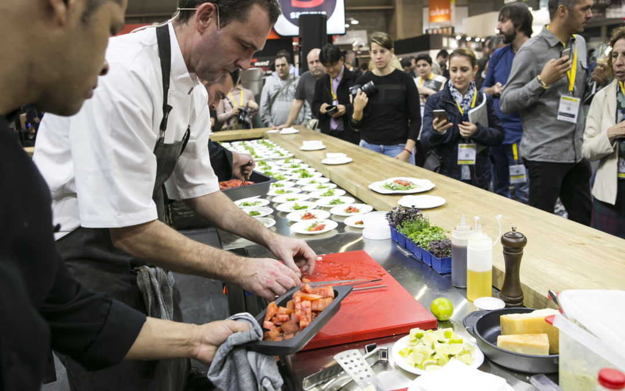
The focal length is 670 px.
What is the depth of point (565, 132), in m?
3.555
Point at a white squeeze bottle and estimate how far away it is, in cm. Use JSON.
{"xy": [480, 263], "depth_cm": 188.5}
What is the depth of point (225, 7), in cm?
197.8
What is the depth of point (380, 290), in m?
1.994
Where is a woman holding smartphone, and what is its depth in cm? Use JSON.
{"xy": [457, 125], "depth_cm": 404.7}
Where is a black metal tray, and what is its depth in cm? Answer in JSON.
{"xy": [304, 333], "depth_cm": 157.2}
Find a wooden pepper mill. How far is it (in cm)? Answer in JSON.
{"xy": [513, 267], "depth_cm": 184.0}
